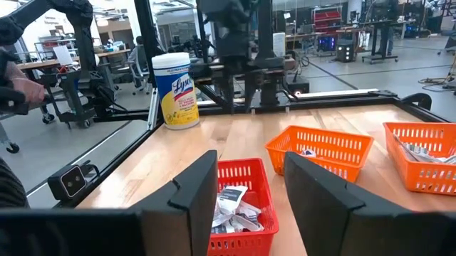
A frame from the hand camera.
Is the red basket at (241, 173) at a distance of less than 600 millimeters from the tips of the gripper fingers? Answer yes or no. Yes.
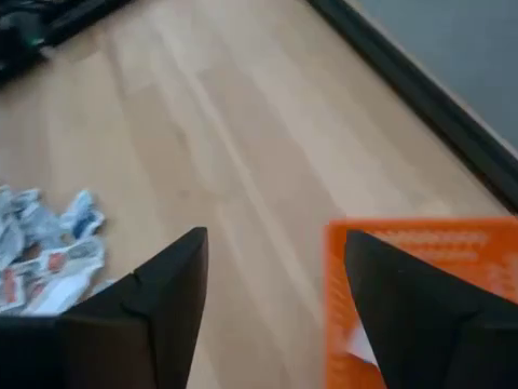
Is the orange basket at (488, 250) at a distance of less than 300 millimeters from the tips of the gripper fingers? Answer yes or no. Yes.
